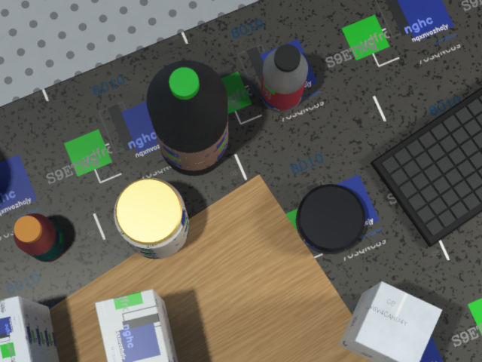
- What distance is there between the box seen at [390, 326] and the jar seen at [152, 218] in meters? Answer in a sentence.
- The distance from the box seen at [390, 326] to the jar seen at [152, 218] is 0.29 meters.
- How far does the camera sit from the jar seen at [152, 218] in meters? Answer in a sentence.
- The jar seen at [152, 218] is at a depth of 1.32 meters.
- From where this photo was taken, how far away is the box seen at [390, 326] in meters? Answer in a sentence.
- Judging by eye, the box seen at [390, 326] is 1.25 meters from the camera.
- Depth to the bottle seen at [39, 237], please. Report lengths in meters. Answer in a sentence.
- The camera's distance to the bottle seen at [39, 237] comes out to 1.33 meters.
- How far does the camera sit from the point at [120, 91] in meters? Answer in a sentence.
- The camera's distance to the point at [120, 91] comes out to 1.50 meters.
